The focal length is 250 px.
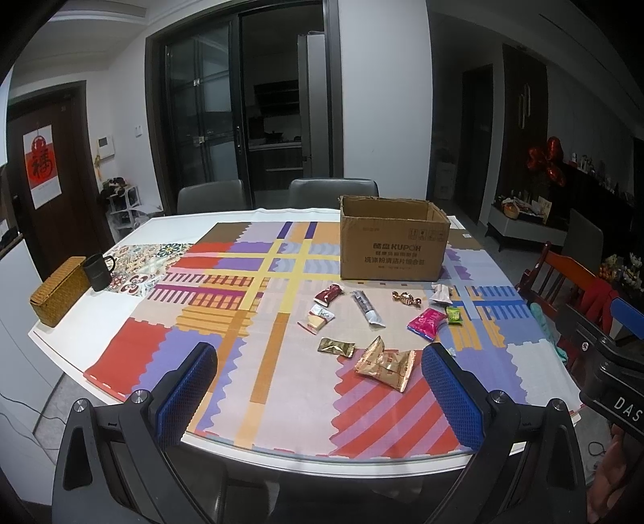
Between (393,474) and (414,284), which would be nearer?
(393,474)

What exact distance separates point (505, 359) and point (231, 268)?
25.88 inches

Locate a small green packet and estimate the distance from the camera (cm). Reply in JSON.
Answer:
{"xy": [453, 315], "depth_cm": 43.0}

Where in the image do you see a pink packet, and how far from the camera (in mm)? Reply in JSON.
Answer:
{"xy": [427, 322], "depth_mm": 408}

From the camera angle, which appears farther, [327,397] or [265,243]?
[265,243]

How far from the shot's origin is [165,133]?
1.55 metres

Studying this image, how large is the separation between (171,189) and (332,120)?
4.923ft

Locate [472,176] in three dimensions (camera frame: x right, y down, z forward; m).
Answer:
(2.070, -1.317, 2.700)

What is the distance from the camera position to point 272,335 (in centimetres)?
43.1

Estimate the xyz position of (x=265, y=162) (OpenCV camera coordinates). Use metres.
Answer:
(-0.811, -1.687, 3.412)

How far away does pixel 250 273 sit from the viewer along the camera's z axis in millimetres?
600

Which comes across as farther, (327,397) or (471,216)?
(471,216)

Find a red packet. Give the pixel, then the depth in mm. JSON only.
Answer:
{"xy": [328, 293], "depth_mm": 500}

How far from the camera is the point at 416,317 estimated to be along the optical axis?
1.483ft

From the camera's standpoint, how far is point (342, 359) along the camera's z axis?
0.38 meters

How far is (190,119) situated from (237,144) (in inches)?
20.02

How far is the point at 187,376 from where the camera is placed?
8.0 cm

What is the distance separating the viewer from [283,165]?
341.6 cm

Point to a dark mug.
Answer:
(96,271)

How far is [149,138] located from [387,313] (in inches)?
87.09

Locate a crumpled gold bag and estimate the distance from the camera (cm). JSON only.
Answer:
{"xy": [386, 362], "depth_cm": 33.4}

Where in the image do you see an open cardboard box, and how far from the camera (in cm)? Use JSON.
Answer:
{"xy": [392, 250], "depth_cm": 50.2}

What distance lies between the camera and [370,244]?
0.50 metres
